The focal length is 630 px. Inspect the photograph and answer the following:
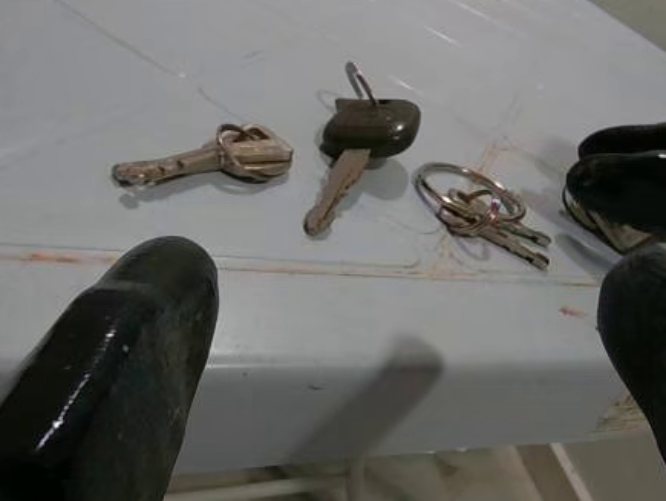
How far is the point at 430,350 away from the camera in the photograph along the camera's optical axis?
0.168m

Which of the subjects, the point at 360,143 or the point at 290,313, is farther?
the point at 360,143

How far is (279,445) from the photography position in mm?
161

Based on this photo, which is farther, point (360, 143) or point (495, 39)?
point (495, 39)

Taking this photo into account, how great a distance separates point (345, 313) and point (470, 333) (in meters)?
0.038

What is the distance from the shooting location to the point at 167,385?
8.1 centimetres

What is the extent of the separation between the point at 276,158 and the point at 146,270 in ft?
0.416

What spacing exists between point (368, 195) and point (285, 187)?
0.100ft

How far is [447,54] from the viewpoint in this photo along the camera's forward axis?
381 mm

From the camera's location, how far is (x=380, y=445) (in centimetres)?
17.6

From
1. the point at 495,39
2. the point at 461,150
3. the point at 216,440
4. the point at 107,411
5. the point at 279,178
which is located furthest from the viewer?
the point at 495,39

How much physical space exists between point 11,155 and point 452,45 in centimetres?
29.8

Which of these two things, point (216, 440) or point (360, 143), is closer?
point (216, 440)

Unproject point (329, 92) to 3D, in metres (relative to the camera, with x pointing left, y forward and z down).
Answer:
(0.001, 0.277, -0.070)

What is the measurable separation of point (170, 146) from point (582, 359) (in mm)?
145

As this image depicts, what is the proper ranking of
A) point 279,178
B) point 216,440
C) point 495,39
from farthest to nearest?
point 495,39, point 279,178, point 216,440

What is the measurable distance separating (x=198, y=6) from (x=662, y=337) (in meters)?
0.292

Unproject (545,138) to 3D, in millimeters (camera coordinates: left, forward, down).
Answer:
(-111, 316, -58)

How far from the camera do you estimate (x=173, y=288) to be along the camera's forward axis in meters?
0.085

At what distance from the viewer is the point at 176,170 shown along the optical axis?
0.190m

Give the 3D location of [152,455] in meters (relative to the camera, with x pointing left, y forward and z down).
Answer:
(0.022, 0.078, 0.025)

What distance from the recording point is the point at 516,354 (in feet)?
0.582

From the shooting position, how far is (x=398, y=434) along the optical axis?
0.175 m
